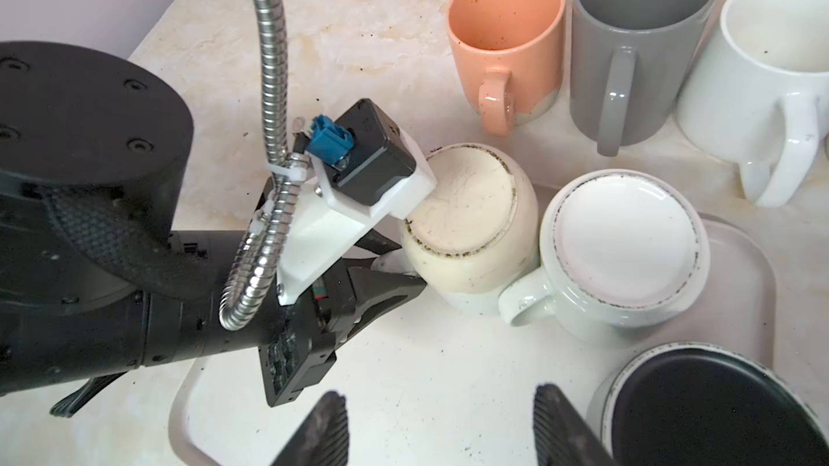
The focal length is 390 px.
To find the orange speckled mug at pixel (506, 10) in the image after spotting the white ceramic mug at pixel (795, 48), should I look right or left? left
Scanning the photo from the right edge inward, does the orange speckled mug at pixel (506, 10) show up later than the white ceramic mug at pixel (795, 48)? yes
